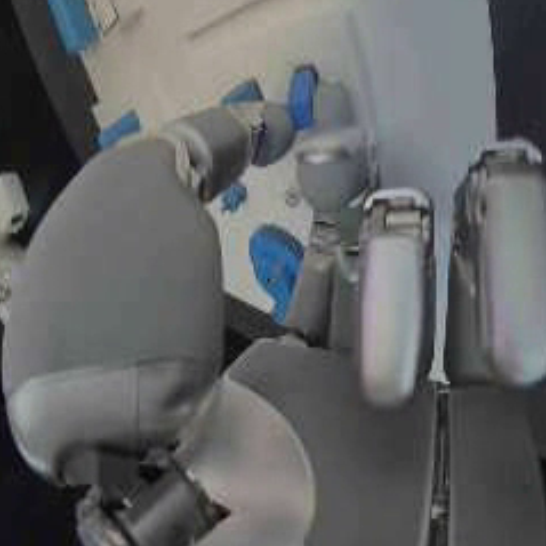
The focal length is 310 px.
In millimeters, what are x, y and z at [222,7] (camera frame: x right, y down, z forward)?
(-26, -104, 127)

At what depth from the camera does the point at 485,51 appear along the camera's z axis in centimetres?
8.3

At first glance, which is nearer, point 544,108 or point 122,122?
point 544,108

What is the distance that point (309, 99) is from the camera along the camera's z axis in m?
0.12

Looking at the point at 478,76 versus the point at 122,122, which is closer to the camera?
the point at 478,76

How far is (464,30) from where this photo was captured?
0.273 feet

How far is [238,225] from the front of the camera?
0.26 meters

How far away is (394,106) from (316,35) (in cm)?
4.2

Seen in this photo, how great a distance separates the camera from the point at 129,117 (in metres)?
0.23

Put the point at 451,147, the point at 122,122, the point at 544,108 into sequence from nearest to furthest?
the point at 544,108, the point at 451,147, the point at 122,122

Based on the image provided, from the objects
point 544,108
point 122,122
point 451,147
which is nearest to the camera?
point 544,108

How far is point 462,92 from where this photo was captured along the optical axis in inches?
3.85

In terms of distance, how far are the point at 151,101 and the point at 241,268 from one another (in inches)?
5.93

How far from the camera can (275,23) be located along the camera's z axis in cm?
12.4

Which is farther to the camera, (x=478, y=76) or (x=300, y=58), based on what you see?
(x=300, y=58)

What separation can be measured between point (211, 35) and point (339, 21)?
8.3 centimetres

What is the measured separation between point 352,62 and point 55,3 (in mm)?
278

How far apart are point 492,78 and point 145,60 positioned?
0.23 metres

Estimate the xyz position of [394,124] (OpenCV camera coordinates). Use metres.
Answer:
(0.055, -0.051, 0.124)

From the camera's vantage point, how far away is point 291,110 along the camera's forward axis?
0.12 meters

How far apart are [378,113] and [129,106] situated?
24.3cm

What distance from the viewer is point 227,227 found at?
27.0cm

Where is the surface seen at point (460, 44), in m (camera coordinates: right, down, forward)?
(0.071, -0.063, 0.087)
